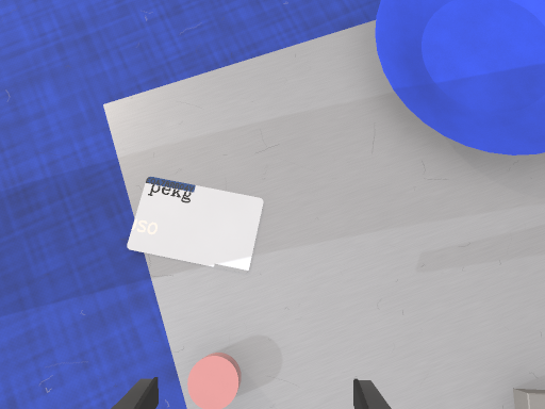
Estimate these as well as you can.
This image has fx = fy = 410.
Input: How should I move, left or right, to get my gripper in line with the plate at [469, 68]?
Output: right
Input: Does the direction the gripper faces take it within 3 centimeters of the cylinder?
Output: no
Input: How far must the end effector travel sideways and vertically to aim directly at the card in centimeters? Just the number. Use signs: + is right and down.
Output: [-4.9, -4.8]
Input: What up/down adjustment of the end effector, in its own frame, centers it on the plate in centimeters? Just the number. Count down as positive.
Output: -16.4
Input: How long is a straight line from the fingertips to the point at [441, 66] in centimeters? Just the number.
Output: 27.3
